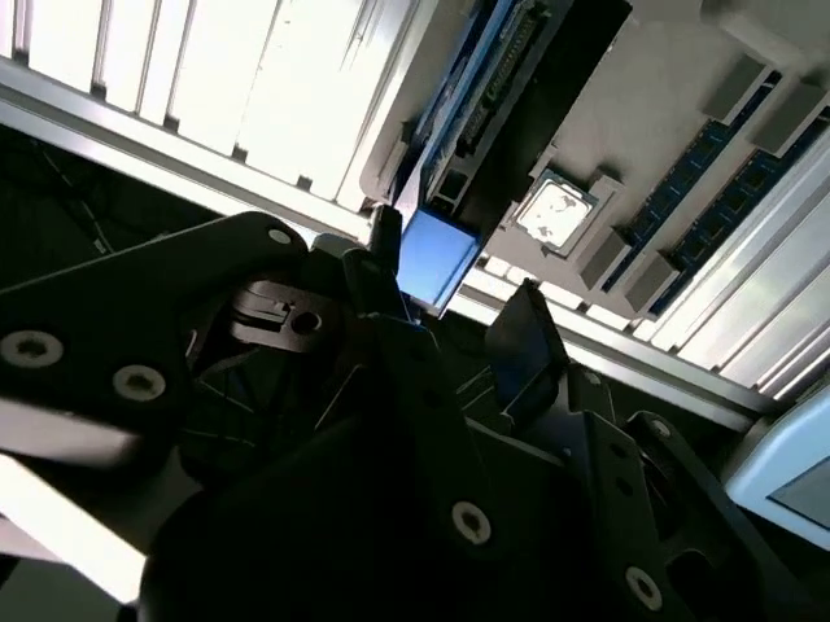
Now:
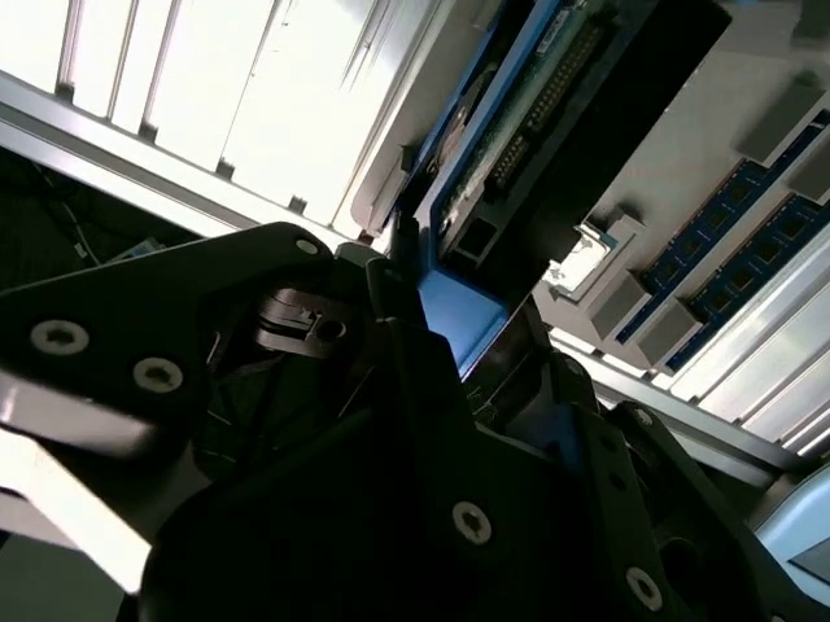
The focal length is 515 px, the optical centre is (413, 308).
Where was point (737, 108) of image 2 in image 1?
[699, 72]
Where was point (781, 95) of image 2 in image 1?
[739, 58]
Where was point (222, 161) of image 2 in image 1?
[237, 146]
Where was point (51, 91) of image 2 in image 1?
[86, 91]
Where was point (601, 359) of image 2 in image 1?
[585, 314]
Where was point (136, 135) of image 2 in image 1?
[161, 126]
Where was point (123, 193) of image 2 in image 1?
[152, 179]
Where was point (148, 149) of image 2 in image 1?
[172, 138]
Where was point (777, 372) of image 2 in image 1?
[756, 317]
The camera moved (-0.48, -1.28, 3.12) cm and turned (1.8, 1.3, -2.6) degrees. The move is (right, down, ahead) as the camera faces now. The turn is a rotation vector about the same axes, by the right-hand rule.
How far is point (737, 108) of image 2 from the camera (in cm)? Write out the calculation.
Match in image 1: (699, 72)
Lens distortion: small
Corrected for the turn = (699, 72) rotated by (-1.8, -1.3, 2.6) degrees = (690, 107)
Disparity in x = 690 − 737 = -47 px
Pixels from centre = 690 − 413 = 277 px
Depth = (focal length × move right − pixels from centre × move ahead) / disparity = (515 × (-0.48) − 277 × 3.12) / (-47) = (-247.2 − 864.24) / (-47) = -1111.44 / (-47) = 23.6 cm
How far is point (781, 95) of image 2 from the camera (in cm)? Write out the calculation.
Match in image 1: (739, 58)
Lens distortion: small
Corrected for the turn = (739, 58) rotated by (-1.8, -1.3, 2.6) degrees = (729, 95)
Disparity in x = 729 − 781 = -52 px
Pixels from centre = 729 − 413 = 316 px
Depth = (focal length × move right − pixels from centre × move ahead) / disparity = (515 × (-0.48) − 316 × 3.12) / (-52) = (-247.2 − 985.92) / (-52) = -1233.12 / (-52) = 23.7 cm
